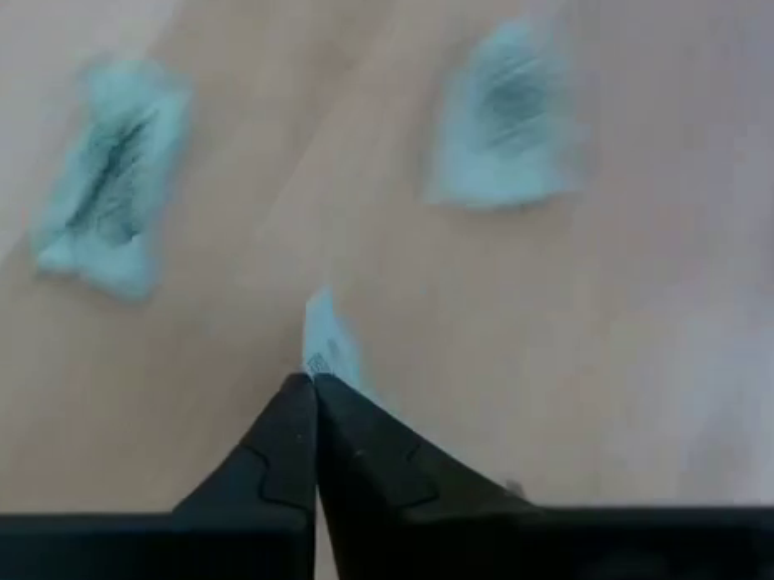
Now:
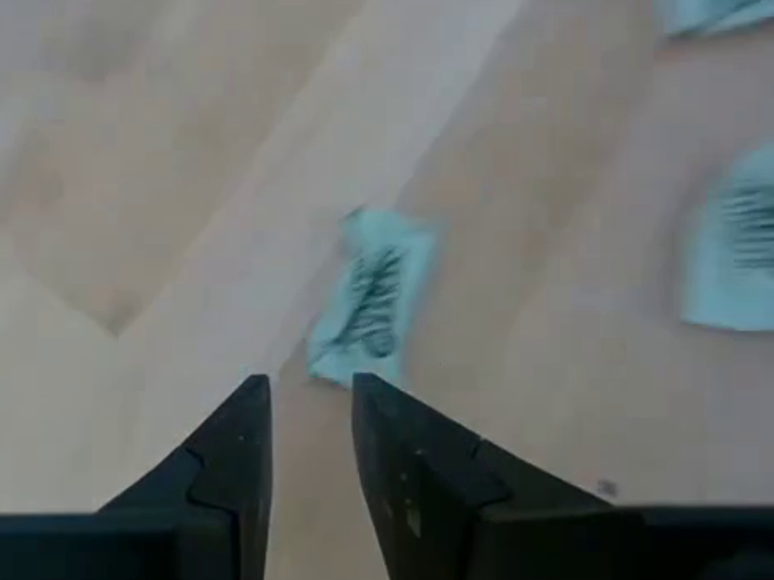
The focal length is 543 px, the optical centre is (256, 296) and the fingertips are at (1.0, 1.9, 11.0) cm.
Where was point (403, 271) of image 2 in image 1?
[150, 137]
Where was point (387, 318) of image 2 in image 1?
[130, 195]
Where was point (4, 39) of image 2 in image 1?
out of view
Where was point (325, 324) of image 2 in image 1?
[54, 204]
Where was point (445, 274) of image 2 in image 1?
[200, 144]
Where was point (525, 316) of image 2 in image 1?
[285, 191]
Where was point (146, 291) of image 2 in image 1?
out of view
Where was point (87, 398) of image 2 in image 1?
out of view
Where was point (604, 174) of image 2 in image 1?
[367, 39]
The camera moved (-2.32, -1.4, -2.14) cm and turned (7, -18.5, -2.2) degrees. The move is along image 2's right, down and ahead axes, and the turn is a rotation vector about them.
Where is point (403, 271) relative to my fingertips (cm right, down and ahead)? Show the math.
Match in image 1: (150, 137)
Lens distortion: small
Without the rotation = (150, 137) rotated by (-7, 18.5, 2.2) degrees = (332, 208)
Parallax in x = 332 - 403 = -71 px
Pixels from centre = 332 - 256 = 76 px
Depth = (focal length * move right - pixels from centre * move ahead) / parallax = (543 * (-2.32) - 76 * (-2.14)) / (-71) = (-1259.76 - (-162.64)) / (-71) = -1097.12 / (-71) = 15.5 cm
Right of the camera = (x - centre x) * depth / focal length = (403 - 256) * 15.5 / 543 = 4.2 cm
Down from the camera = (y - centre y) * depth / focal length = (271 - 296) * 15.5 / 543 = -0.7 cm
Offset = (right, down, depth) - fingertips = (4.2, -0.7, 15.5) - (1.0, 1.9, 11.0) = (3.2, -2.6, 4.5) cm
Would closing now pinch that exact spot? no
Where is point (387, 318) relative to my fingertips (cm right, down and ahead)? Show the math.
Match in image 1: (130, 195)
Lens distortion: small
Without the rotation = (130, 195) rotated by (-7, 18.5, 2.2) degrees = (311, 263)
Parallax in x = 311 - 387 = -76 px
Pixels from centre = 311 - 256 = 55 px
Depth = (focal length * move right - pixels from centre * move ahead) / parallax = (543 * (-2.32) - 55 * (-2.14)) / (-76) = (-1259.76 - (-117.7)) / (-76) = -1142.06 / (-76) = 15.0 cm
Right of the camera = (x - centre x) * depth / focal length = (387 - 256) * 15.0 / 543 = 3.6 cm
Down from the camera = (y - centre y) * depth / focal length = (318 - 296) * 15.0 / 543 = 0.6 cm
Offset = (right, down, depth) - fingertips = (3.6, 0.6, 15.0) - (1.0, 1.9, 11.0) = (2.6, -1.3, 4.0) cm
Would closing now pinch that exact spot? no
